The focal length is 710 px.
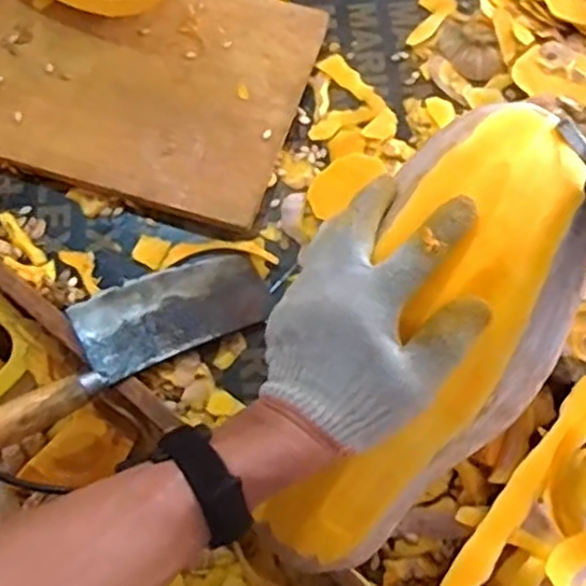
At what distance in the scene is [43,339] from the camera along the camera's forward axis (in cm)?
67.7

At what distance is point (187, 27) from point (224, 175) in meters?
0.187

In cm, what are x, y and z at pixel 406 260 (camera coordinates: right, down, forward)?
(6.8, -2.0, 42.1)

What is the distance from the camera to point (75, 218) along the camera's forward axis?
2.340ft

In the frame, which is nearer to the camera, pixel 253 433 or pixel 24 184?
pixel 253 433

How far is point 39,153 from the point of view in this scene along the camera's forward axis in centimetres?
71.1

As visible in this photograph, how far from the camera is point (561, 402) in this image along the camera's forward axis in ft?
1.990

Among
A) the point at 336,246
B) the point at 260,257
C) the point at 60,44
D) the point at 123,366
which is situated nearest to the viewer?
the point at 336,246

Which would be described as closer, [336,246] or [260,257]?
[336,246]

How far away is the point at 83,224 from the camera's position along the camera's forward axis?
71.1cm

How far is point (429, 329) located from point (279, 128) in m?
0.366

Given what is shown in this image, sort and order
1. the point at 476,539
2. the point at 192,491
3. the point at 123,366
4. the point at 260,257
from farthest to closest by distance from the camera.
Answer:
the point at 260,257 → the point at 123,366 → the point at 476,539 → the point at 192,491

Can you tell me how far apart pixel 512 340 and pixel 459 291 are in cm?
5.0

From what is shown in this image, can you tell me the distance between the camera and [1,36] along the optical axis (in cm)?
76.1

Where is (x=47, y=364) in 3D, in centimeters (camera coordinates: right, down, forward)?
(-22.3, 6.5, 67.2)

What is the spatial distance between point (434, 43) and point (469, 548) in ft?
1.718

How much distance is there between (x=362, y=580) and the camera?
0.577m

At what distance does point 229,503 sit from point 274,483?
0.030 m

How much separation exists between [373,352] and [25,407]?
0.319m

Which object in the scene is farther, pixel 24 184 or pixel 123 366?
pixel 24 184

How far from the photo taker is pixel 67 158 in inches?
27.94

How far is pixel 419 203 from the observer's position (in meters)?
0.448

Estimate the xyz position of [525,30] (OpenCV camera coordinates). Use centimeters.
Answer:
(25.3, -28.6, 75.3)
